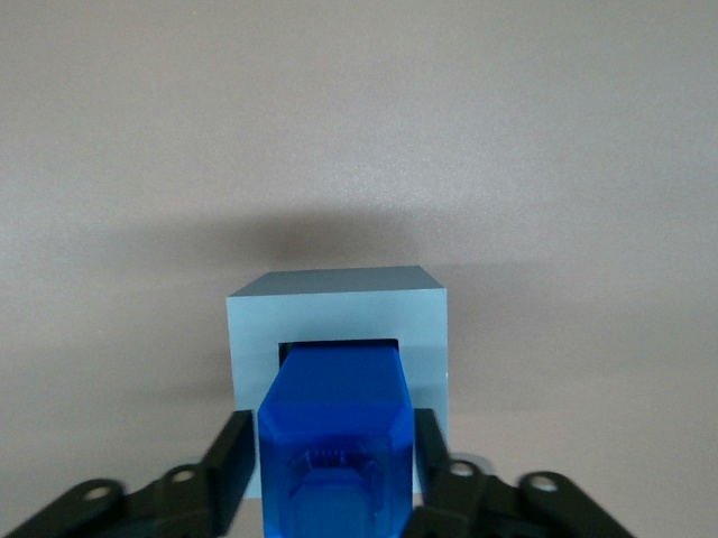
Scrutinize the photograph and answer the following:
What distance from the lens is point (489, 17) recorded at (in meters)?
0.240

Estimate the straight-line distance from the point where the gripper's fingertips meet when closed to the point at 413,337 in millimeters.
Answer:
48

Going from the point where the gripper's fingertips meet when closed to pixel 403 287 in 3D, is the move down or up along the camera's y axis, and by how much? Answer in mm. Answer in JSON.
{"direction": "up", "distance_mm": 46}

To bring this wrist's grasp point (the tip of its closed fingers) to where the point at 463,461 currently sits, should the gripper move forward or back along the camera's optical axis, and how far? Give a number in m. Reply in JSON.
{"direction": "back", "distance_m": 0.046}

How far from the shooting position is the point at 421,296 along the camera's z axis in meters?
0.180

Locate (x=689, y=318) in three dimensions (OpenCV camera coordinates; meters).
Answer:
(0.199, 0.030, 0.262)

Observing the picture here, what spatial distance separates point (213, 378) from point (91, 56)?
0.649 ft

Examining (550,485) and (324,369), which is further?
(324,369)

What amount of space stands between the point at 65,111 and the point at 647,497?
1.400ft

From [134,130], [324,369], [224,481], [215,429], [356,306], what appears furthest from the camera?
[215,429]

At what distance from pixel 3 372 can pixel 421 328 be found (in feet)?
0.852

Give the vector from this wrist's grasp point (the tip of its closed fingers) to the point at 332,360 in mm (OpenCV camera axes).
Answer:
(-2, -18, 12)

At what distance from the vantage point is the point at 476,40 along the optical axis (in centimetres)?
24.2

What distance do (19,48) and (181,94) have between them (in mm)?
92

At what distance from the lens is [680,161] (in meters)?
0.251

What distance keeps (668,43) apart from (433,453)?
26.8cm

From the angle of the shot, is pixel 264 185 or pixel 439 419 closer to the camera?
pixel 439 419

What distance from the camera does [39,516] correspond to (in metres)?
0.092

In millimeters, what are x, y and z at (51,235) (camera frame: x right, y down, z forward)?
(-184, -20, 252)

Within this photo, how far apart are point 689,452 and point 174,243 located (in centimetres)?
34.6

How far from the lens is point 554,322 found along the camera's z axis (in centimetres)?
26.2

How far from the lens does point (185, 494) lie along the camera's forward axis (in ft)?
0.319

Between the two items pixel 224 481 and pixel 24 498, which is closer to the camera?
pixel 224 481

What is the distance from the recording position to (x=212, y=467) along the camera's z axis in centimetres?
11.1

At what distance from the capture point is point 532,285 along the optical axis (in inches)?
10.19

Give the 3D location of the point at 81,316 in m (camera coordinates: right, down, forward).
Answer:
(-0.170, 0.028, 0.258)

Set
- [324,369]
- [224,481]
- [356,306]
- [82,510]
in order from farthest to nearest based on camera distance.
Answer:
[356,306] > [324,369] > [224,481] > [82,510]
